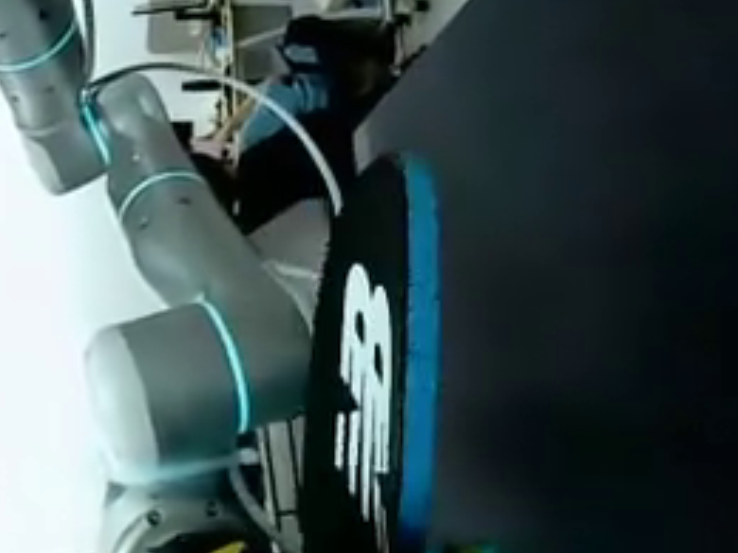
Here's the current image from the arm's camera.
Q: What's the z-distance of point [603, 409] from the camera?
A: approximately 49.8 centimetres
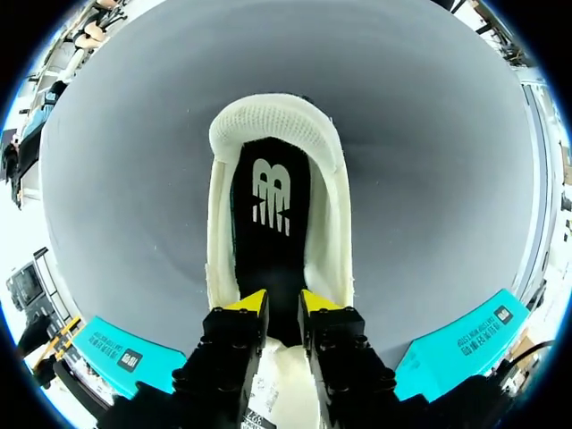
Q: What's the z-distance of point [180, 175] from the camera?
A: approximately 17.2 centimetres
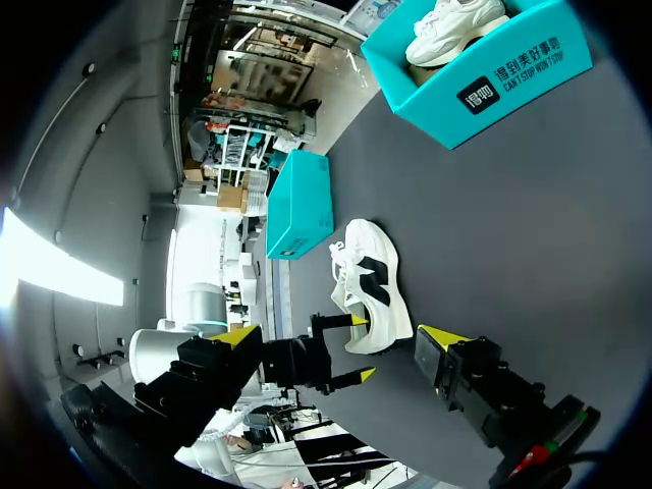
Q: What's the z-distance of the teal box at [301, 204] from the camera?
A: approximately 62.0 centimetres
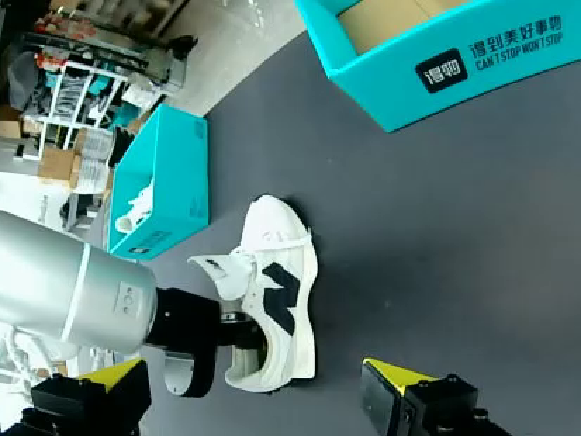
Q: What's the z-distance of the shoe at [272, 297] from the camera?
A: approximately 37.8 centimetres
